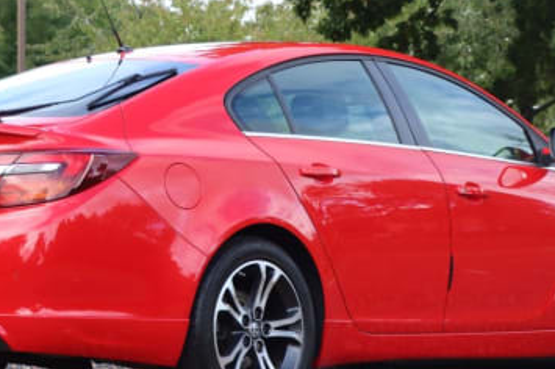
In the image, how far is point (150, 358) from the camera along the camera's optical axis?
503cm

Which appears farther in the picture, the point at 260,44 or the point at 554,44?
the point at 554,44

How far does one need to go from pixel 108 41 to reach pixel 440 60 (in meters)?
13.5

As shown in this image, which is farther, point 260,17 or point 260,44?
point 260,17

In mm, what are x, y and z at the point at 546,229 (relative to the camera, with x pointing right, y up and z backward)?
(1310, -217, -6596)

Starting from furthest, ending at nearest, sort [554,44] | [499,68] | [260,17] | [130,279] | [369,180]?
[260,17] > [499,68] > [554,44] > [369,180] > [130,279]

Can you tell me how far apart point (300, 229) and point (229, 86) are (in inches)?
26.6

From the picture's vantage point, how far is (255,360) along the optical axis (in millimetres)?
5357

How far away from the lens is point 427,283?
238 inches

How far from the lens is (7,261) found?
4781 mm

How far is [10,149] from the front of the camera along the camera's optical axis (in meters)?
4.93

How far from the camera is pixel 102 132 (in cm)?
507

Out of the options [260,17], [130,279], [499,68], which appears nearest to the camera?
[130,279]

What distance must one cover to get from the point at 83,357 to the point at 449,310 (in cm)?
190

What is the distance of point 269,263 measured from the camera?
17.6 feet

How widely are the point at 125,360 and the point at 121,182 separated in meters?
0.67

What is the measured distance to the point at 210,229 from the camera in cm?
514

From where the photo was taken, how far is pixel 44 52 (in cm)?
6342

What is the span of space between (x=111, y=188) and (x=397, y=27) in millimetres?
18751

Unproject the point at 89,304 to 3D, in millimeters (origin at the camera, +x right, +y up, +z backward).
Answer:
(-685, -437, -4901)

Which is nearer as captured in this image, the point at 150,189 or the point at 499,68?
the point at 150,189

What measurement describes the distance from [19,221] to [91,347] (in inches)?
21.1

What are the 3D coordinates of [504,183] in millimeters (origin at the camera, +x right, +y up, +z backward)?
(1087, 4, -6484)
